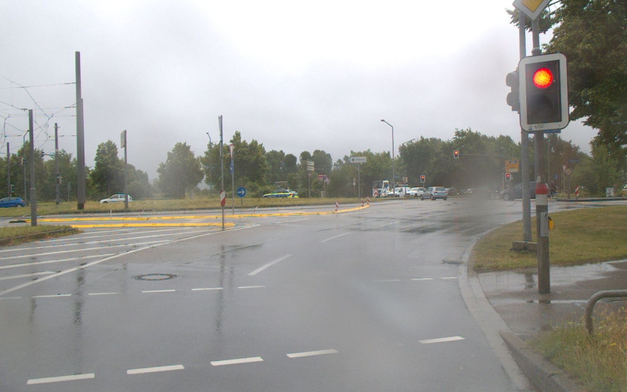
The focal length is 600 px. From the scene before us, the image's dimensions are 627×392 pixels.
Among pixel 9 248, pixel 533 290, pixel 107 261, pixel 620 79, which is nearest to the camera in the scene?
pixel 533 290

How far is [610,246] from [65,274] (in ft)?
38.3

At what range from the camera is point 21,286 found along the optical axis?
899 centimetres

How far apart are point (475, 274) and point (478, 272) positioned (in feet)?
0.73

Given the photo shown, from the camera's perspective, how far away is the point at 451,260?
496 inches

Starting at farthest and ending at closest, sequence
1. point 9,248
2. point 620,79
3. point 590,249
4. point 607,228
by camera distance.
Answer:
1. point 607,228
2. point 620,79
3. point 9,248
4. point 590,249

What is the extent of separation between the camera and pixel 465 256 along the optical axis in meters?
13.3

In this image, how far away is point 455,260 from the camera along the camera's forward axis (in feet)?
41.3

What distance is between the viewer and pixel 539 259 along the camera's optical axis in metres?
11.5

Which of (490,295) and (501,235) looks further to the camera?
(501,235)

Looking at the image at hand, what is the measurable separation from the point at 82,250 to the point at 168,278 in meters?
5.03

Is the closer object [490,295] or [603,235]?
[490,295]

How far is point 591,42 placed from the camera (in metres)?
15.9

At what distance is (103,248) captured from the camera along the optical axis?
14593 mm

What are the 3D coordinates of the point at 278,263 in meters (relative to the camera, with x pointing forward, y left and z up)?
(11.95, 0.68, -1.26)

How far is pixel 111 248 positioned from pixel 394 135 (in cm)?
3294

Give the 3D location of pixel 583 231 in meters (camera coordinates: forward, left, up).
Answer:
(17.74, -7.99, -1.01)

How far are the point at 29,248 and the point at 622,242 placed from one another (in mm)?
14328

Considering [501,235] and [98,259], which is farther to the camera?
[501,235]

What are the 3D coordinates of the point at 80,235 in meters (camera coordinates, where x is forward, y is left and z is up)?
(18.14, 6.94, -1.11)

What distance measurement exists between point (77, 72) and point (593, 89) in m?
28.4

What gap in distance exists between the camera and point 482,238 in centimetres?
1499

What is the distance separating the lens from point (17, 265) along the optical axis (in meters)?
11.6
